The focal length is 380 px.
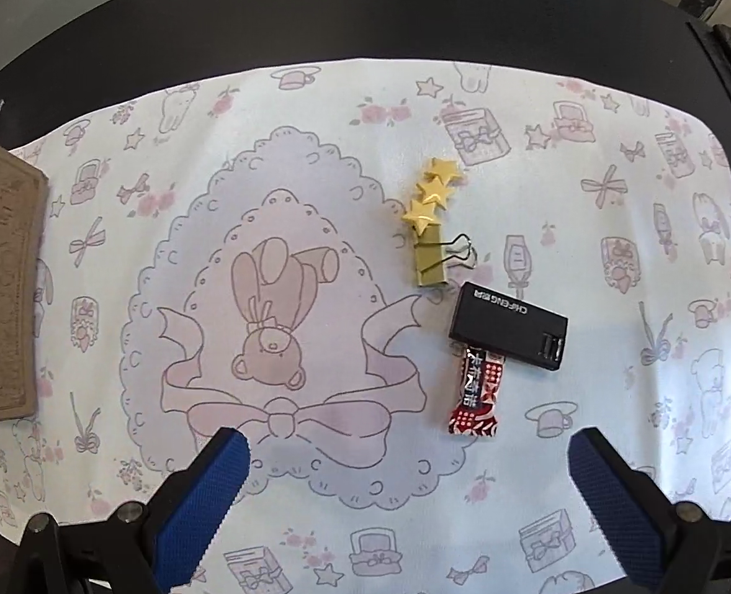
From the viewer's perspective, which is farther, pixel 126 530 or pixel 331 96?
pixel 331 96

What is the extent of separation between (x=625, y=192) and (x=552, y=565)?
27.1cm

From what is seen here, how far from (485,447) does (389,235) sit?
0.137 metres

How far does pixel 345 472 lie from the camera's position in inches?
7.99

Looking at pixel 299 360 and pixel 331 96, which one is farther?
pixel 331 96

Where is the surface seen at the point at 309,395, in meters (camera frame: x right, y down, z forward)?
(-0.032, 0.055, 0.209)

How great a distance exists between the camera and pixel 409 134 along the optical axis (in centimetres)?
22.9

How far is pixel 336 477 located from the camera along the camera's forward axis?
0.203 meters

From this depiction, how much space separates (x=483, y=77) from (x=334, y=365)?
0.737ft

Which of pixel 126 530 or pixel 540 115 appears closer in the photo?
pixel 126 530

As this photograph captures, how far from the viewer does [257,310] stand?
0.217 metres

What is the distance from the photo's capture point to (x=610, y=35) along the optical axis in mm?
245

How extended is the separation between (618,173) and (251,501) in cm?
33.3

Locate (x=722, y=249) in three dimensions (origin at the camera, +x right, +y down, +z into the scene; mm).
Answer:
(297, -47, 214)

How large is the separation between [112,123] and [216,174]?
132mm

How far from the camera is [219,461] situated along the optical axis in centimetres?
9.5

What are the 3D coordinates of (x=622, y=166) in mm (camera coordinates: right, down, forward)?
(186, -101, 224)

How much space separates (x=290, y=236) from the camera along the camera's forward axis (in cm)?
22.2

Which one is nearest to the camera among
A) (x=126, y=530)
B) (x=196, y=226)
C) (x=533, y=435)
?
(x=126, y=530)

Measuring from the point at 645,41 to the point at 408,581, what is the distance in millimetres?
522

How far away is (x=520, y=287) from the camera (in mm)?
214

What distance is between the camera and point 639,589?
0.179 metres

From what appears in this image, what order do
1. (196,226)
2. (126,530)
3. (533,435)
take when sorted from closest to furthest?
(126,530) < (533,435) < (196,226)
